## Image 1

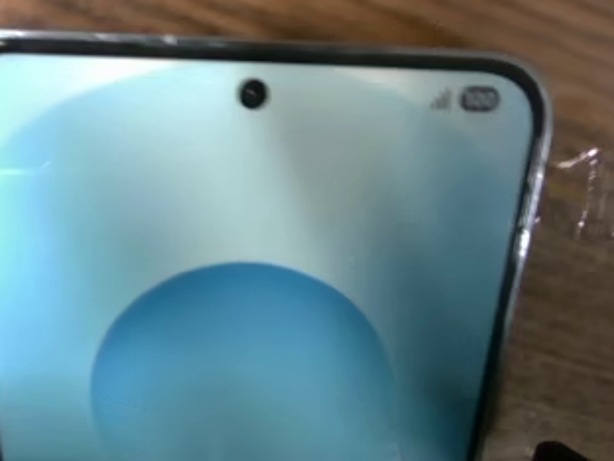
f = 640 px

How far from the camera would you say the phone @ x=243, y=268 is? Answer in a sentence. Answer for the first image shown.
It's roughly 8.0 cm from the lens.
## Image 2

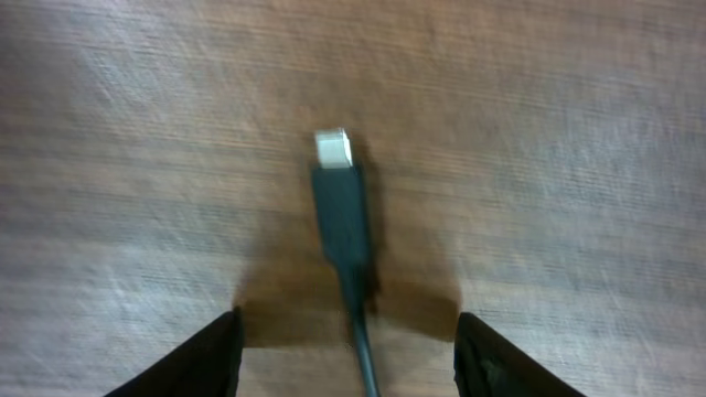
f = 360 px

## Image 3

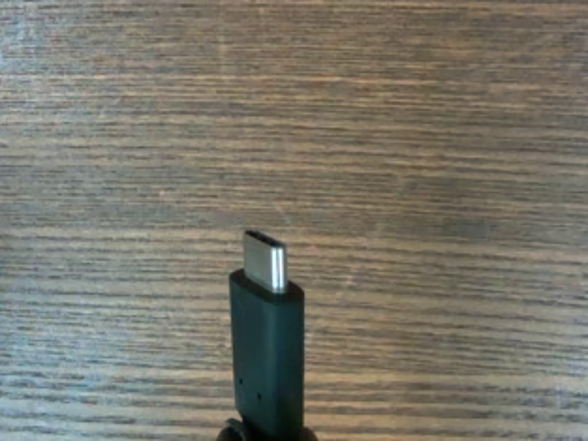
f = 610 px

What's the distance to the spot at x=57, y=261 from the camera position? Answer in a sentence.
Its depth is about 13.8 cm.
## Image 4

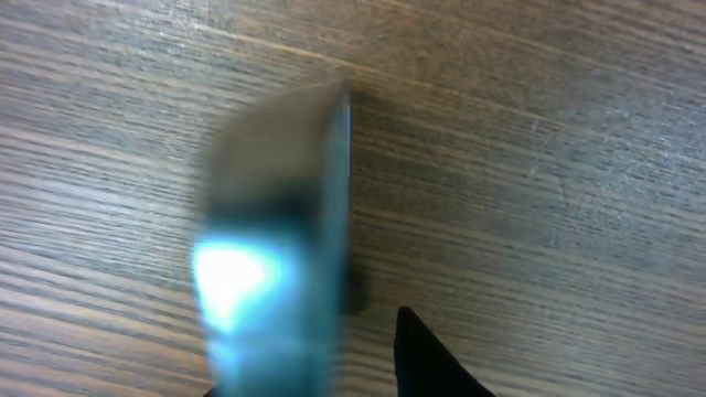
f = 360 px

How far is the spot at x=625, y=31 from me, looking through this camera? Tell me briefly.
8.0 cm or so.
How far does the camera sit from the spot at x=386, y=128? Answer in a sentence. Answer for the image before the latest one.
I'd say 12.2 cm.
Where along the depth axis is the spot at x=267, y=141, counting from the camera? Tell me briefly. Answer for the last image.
Looks like 8.5 cm.
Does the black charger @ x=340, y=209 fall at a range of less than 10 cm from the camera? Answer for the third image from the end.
yes
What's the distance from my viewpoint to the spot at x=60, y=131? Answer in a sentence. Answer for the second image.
I'd say 8.2 cm.
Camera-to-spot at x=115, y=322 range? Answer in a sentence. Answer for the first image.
The depth is 8.0 cm.
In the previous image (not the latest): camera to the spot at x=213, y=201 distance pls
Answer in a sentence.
Its depth is about 13.0 cm.
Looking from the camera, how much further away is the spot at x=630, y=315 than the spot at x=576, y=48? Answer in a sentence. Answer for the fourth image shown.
The spot at x=630, y=315 is farther by 2.7 cm.
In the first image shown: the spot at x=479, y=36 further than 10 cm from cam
no
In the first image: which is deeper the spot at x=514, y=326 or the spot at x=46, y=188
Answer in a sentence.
My answer is the spot at x=514, y=326.
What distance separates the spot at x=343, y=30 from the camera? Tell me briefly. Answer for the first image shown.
7.9 cm from the camera.
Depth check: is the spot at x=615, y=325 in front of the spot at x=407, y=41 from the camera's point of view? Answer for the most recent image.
no
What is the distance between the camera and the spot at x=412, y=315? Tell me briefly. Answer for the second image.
About 9.7 cm.
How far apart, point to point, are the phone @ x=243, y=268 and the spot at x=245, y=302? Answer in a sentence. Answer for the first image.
I'd say 0.5 cm.
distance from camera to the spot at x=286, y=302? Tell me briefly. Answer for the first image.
About 8.2 cm.
